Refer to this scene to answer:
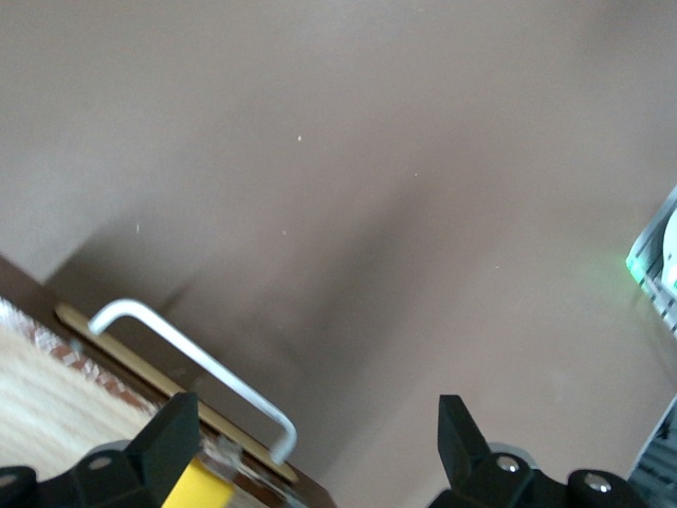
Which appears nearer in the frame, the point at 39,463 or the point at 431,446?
the point at 39,463

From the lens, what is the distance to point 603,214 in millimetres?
614

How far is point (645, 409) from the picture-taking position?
0.67 m

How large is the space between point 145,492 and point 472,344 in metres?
0.51

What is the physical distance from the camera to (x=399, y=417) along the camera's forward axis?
51.6cm

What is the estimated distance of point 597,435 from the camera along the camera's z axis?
63.5 centimetres

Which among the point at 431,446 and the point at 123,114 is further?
the point at 431,446

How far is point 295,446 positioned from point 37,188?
0.37 m

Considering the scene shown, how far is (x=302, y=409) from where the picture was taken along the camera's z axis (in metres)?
0.47

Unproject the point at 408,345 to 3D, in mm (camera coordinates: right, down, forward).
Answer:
(84, 109, 514)

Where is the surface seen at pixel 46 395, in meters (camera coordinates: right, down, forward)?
(-0.199, 0.092, 0.273)

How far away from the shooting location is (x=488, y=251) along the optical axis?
0.55 m

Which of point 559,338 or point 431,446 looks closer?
point 431,446

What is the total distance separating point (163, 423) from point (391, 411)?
0.43 metres

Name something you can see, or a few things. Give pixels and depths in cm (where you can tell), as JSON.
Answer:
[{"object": "handle", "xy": [207, 362]}, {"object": "block", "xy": [201, 486], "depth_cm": 26.8}]

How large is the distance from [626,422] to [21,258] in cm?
84.7

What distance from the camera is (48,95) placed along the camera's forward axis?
373 mm

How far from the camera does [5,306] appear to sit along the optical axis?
236 millimetres
